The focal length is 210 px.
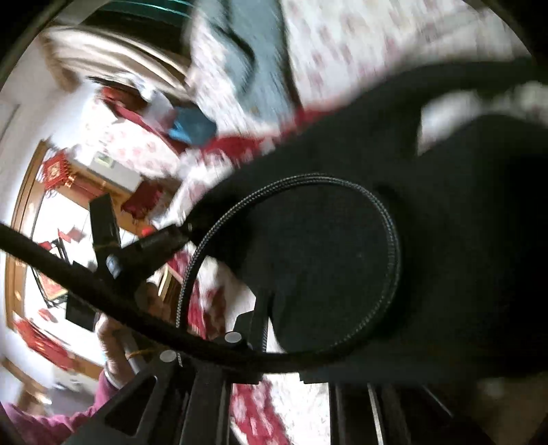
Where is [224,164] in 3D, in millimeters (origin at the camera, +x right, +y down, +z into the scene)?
(-162, -245, 626)

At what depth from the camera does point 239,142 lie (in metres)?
0.644

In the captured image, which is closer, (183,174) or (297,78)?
(297,78)

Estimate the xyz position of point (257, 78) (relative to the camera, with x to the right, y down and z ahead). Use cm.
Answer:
(-4.8, -41.8, 42.0)

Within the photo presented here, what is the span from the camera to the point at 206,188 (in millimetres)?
627

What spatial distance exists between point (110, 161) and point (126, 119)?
0.744 meters

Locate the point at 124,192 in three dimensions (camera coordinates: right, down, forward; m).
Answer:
(-1.492, -0.487, 1.654)

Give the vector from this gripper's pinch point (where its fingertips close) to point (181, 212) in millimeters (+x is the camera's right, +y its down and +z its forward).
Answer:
(-316, -135, 518)

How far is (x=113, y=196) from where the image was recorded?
158.1 cm

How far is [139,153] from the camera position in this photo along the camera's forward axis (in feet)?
4.421

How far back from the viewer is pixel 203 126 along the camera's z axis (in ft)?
3.337

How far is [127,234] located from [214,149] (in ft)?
5.533

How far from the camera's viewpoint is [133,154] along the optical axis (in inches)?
53.24

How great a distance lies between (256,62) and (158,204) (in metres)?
1.343

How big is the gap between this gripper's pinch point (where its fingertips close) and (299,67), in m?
0.457

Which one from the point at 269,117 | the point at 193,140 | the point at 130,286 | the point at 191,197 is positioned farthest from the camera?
the point at 193,140

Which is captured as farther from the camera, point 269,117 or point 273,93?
point 269,117

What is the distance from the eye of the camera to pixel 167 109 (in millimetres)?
863

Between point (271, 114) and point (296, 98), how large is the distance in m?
0.102

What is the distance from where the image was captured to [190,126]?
962 mm

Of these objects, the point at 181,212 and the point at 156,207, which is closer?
the point at 181,212

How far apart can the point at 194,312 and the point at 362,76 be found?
1.642 feet

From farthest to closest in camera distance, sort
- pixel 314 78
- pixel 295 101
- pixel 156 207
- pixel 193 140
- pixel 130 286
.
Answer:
pixel 156 207 > pixel 193 140 > pixel 295 101 > pixel 314 78 > pixel 130 286

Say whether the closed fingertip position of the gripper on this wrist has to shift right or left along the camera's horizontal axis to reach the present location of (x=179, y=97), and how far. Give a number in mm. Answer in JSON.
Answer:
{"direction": "left", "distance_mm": 522}

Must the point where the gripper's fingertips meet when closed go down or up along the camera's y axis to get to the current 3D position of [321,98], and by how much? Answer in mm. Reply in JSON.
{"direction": "up", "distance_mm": 339}

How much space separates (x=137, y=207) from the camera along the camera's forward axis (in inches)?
54.19

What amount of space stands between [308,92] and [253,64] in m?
0.180
